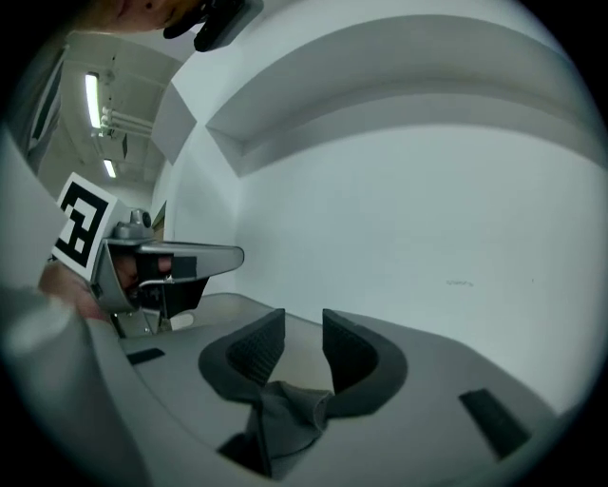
The distance between the lens and point [193, 129] is 12.8 in.
Point [370, 116] and point [414, 312] are 15.3 in apart.
From the camera, point [249, 160] is more distant than point [414, 312] by 9.2 in.
Seen from the camera, point [250, 164] lies at a depth of 16.7 in.
From point [250, 164] to point [183, 203] it is 9.4 in.
Point [313, 181] appears at a camera distance of 11.8 in.
